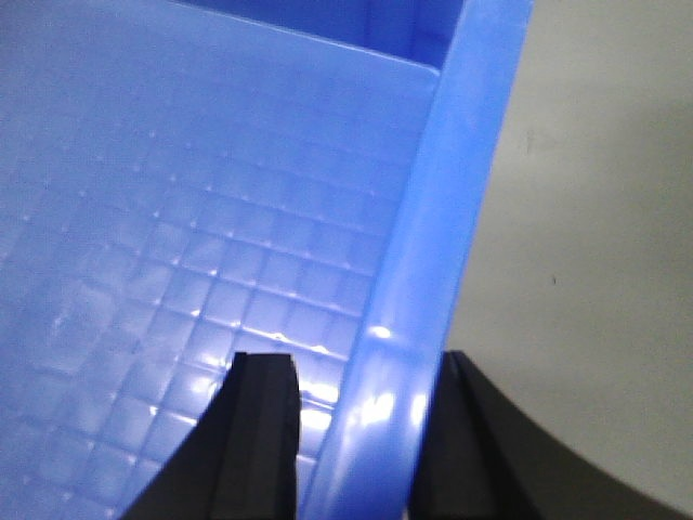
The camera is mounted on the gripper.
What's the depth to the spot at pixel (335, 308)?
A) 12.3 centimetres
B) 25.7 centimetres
B
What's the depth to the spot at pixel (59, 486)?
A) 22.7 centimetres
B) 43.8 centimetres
A
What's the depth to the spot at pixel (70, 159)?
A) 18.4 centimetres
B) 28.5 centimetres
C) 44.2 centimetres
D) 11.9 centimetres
B
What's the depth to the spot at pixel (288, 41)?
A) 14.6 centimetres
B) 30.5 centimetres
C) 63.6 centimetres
B
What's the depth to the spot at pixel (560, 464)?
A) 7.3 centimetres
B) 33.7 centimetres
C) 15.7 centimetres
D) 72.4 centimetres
A
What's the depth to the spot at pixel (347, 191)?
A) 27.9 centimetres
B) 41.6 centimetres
A
